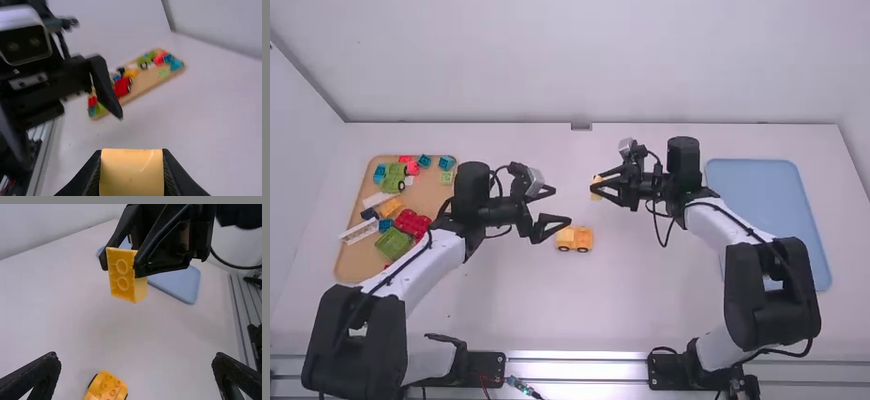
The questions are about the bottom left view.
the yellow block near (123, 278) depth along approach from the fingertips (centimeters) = 6
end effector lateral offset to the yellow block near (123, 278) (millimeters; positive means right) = -10
